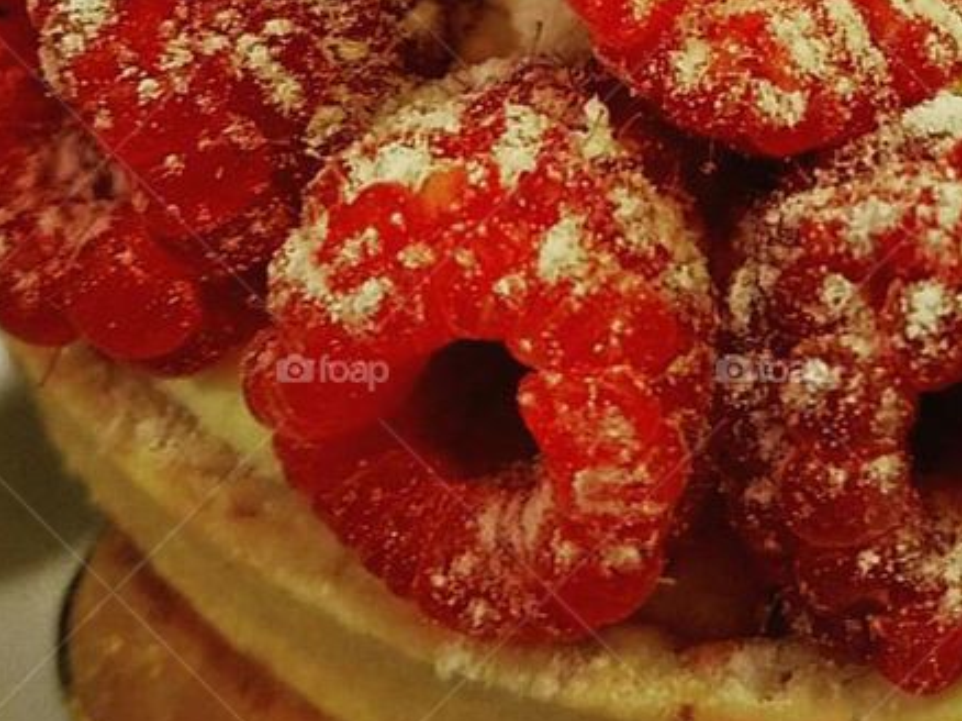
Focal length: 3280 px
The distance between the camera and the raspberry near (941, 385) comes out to twelve centimetres.
